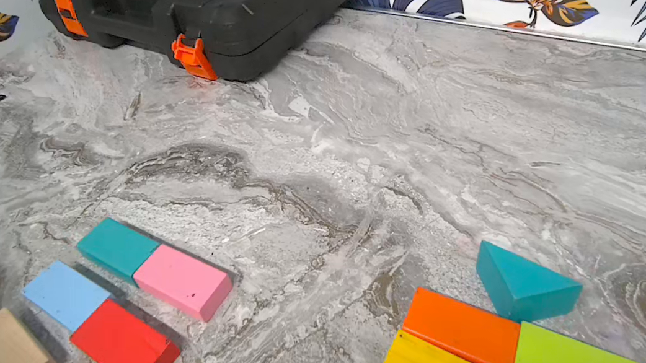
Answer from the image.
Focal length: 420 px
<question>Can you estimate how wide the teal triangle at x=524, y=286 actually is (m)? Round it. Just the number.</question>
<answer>0.03</answer>
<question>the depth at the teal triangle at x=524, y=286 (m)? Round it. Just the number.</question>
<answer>0.24</answer>
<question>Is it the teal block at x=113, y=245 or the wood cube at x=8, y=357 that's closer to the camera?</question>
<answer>wood cube</answer>
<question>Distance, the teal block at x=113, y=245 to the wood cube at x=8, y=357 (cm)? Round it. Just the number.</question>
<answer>8</answer>
